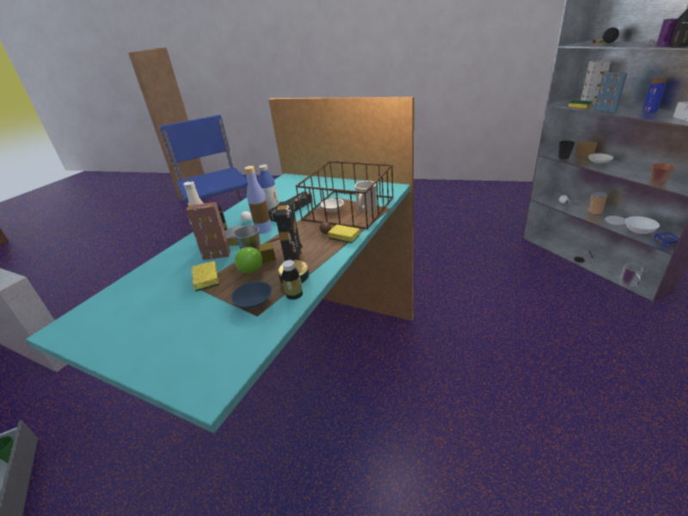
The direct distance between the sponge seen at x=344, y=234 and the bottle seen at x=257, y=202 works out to 1.0 ft.
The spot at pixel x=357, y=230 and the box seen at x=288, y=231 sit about 0.9 ft from each other.
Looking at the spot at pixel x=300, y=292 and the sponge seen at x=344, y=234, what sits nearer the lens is the spot at pixel x=300, y=292.
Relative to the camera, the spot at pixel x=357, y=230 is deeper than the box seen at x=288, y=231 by 0.6 ft.
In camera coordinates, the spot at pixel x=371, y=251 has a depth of 6.1 ft.
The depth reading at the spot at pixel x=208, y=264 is 3.8 ft.
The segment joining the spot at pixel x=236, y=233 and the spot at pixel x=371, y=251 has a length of 2.7 ft.
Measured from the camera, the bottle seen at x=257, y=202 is 4.2 ft away.
